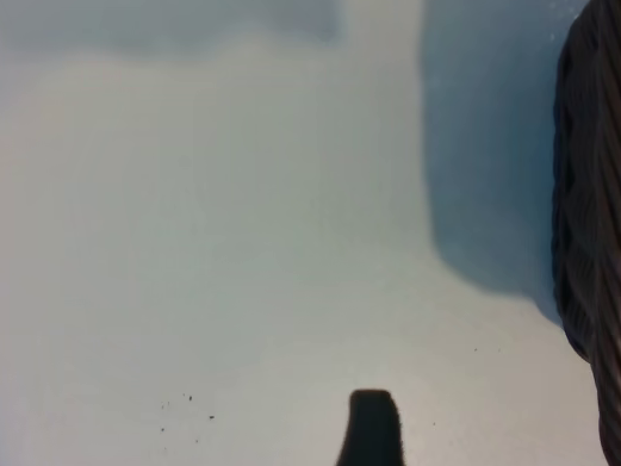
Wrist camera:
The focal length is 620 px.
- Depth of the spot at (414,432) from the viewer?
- About 30 centimeters.
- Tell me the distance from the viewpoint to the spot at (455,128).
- About 28 centimeters.
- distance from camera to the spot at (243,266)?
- About 28 centimeters.
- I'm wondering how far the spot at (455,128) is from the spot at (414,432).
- About 14 centimeters.
